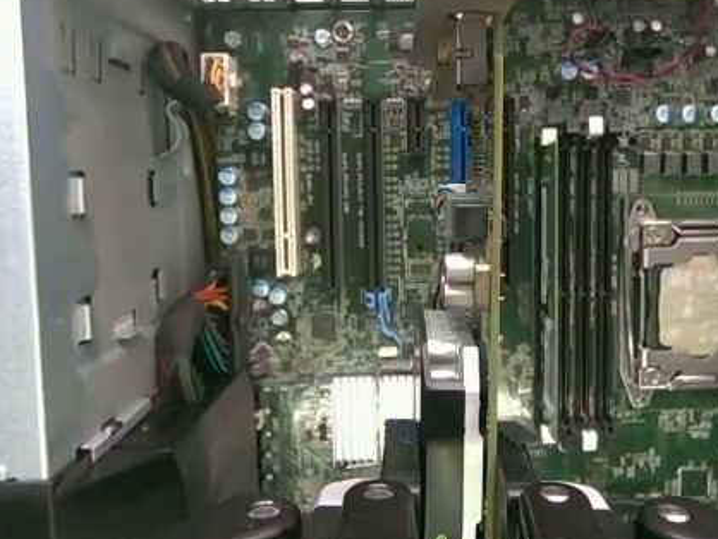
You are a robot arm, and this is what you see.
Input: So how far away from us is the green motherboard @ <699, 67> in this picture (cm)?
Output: approximately 30.2 cm
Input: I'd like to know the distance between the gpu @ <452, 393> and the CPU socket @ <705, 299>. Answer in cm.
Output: approximately 23.5 cm
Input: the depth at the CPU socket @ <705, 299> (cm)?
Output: approximately 31.1 cm
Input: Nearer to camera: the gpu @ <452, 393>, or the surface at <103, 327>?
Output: the gpu @ <452, 393>
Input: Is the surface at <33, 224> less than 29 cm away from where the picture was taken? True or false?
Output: true
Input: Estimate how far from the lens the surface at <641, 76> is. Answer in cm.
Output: approximately 30.4 cm
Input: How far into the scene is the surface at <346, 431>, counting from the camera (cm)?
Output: approximately 33.4 cm
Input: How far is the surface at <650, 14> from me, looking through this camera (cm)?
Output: approximately 29.9 cm
